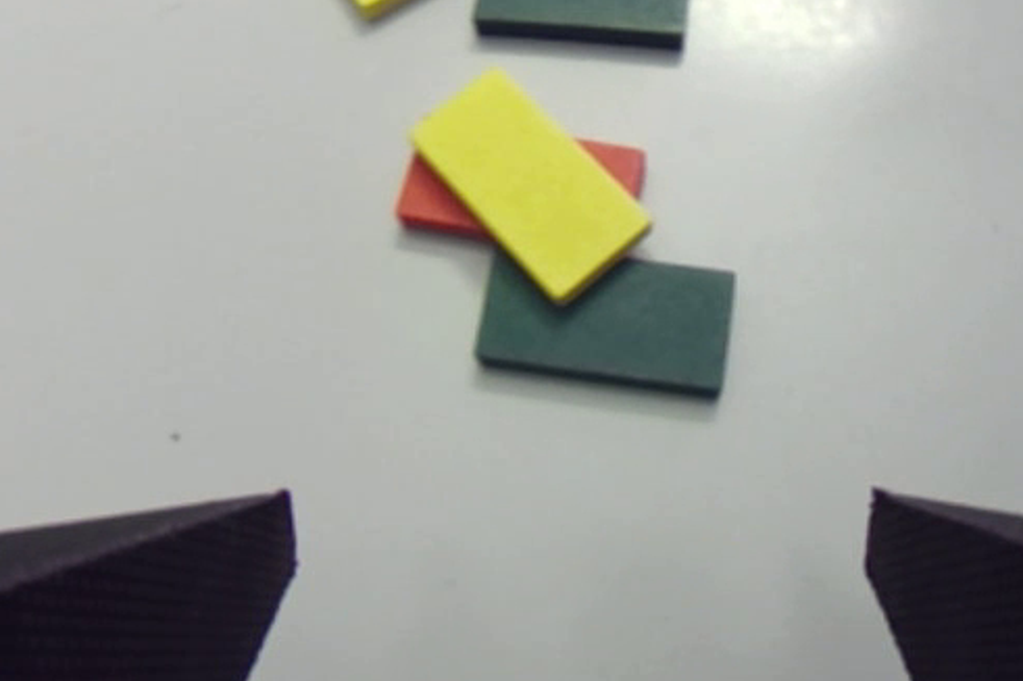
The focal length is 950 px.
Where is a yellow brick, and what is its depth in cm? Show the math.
Pixel: (536, 188)
Endpoints: (484, 223), (571, 140)
Apparent size = sqrt((571 - 484)^2 + (223 - 140)^2) = 120 px
Physical size ≈ 2.1 cm
Distance = focal length * physical size / apparent size = 950 * 2.1 / 120 = 16.6 cm
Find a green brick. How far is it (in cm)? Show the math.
Pixel: (638, 334)
Endpoints: (486, 301), (727, 335)
Apparent size = sqrt((727 - 486)^2 + (335 - 301)^2) = 243 px
Physical size ≈ 4.1 cm
Distance = focal length * physical size / apparent size = 950 * 4.1 / 243 = 16.0 cm
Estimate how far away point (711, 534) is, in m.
0.150
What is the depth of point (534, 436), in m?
0.157
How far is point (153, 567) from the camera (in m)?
0.078
